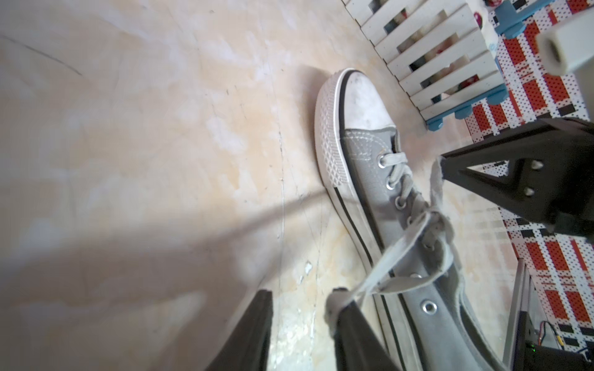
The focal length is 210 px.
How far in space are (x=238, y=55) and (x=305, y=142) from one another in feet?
0.243

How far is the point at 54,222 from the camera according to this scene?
75mm

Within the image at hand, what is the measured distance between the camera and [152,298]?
0.086 metres

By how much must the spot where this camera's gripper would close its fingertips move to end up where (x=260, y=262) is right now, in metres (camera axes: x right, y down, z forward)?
(-0.023, -0.009, 0.022)

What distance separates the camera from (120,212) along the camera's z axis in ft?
0.284

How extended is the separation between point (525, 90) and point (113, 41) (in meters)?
0.763

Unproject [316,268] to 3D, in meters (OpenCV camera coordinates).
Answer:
(0.011, 0.054, 0.140)

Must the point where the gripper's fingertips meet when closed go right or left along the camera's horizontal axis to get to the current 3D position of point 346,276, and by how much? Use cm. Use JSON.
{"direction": "right", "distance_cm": 3.4}

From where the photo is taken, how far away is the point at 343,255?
0.158 m

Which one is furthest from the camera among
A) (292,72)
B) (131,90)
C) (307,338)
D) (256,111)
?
(292,72)

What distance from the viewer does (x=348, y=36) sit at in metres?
0.255

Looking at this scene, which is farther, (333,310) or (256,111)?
(256,111)

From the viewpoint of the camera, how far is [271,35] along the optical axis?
0.172m

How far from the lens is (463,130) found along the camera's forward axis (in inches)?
19.63

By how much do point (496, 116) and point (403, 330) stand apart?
649 mm

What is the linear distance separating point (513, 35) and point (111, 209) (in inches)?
20.21

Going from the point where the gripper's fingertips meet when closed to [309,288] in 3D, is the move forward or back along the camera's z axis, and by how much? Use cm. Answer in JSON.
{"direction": "forward", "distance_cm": 3.7}

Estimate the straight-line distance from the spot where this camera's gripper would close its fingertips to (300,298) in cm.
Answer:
3.5

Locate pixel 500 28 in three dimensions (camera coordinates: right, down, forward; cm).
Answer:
(32.8, -23.7, 34.0)

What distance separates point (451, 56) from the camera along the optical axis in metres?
0.270

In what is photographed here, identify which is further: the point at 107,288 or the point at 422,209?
the point at 422,209

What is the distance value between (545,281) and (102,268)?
83.6cm

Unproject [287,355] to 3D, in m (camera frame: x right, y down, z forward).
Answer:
(-0.007, 0.088, 0.114)

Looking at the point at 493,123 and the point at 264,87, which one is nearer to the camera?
the point at 264,87

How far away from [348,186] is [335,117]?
0.154ft

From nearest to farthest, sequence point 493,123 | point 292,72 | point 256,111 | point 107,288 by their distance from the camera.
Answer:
point 107,288 → point 256,111 → point 292,72 → point 493,123

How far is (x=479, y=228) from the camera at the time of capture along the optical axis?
37.8 centimetres
